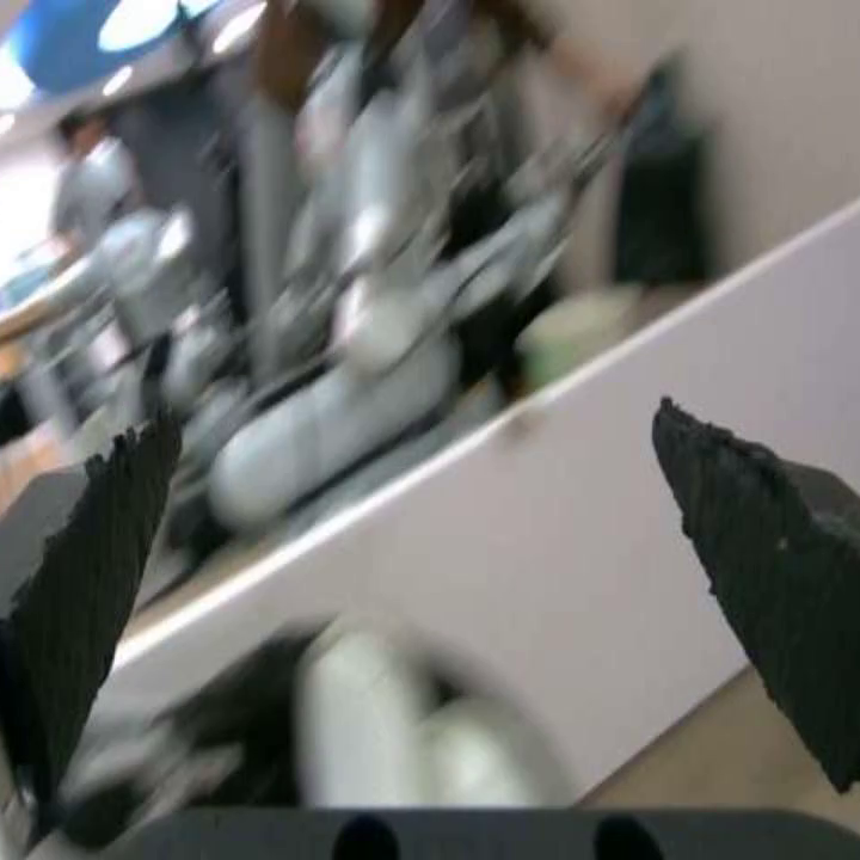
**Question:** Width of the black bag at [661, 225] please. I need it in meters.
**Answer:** About 0.188 m.

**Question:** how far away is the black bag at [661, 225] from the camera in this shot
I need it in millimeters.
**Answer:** About 1355 mm.

